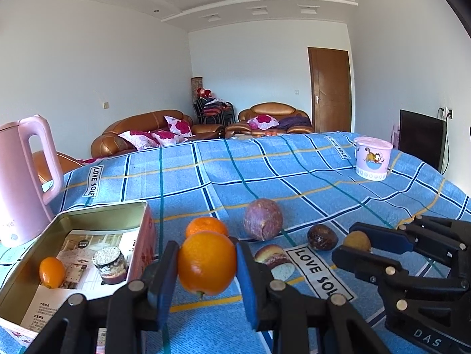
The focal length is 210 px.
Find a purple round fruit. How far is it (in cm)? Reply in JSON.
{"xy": [262, 219], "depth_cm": 21.4}
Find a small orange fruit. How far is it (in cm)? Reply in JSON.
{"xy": [52, 271], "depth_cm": 16.8}
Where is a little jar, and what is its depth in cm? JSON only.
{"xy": [110, 265], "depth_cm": 17.8}
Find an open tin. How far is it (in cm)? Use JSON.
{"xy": [105, 212], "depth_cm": 26.5}
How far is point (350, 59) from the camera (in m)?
2.750
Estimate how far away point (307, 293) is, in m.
0.157
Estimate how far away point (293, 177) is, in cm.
38.7
